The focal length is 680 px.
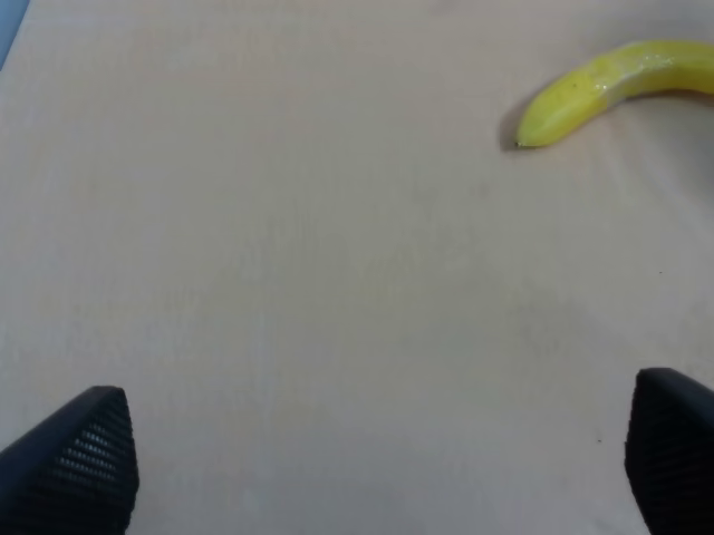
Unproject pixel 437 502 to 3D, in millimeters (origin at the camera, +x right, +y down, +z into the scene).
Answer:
(39, 119, 348)

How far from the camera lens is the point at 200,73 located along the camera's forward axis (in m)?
0.521

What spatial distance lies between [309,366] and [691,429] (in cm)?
30.1

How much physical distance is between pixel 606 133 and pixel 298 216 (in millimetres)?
229

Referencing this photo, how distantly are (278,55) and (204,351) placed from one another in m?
0.258

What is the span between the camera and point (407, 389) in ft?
1.249

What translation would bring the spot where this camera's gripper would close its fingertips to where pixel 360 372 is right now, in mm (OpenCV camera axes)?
(-3, 31, 267)

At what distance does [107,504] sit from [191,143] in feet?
1.317

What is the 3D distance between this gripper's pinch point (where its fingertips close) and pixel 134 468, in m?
0.044

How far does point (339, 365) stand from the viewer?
389 millimetres

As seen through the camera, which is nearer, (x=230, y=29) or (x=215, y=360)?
(x=215, y=360)

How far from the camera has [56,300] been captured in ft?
1.347

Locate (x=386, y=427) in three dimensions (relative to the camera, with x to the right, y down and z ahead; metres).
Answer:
(0.014, 0.086, 0.369)

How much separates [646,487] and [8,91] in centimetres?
52.7

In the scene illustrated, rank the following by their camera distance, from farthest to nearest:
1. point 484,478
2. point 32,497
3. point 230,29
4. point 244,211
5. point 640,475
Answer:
point 230,29, point 244,211, point 484,478, point 640,475, point 32,497

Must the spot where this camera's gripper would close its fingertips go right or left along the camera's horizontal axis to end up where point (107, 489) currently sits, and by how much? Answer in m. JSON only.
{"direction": "left", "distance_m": 0.044}

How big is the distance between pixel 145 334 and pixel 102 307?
34 millimetres

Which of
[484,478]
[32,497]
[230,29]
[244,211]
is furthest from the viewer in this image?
[230,29]

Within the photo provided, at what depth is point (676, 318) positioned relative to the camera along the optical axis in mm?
407

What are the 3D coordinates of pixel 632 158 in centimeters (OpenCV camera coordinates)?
(18.9, -7.6, 47.6)

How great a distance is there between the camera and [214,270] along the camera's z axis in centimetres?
42.3

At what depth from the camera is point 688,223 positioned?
446mm

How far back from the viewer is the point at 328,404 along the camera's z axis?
376 mm

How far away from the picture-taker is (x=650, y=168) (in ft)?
1.548

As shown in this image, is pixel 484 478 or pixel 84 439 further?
pixel 484 478

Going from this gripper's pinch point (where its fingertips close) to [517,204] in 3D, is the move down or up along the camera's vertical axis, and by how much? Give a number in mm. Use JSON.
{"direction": "up", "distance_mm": 71}

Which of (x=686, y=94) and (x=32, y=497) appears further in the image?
(x=686, y=94)
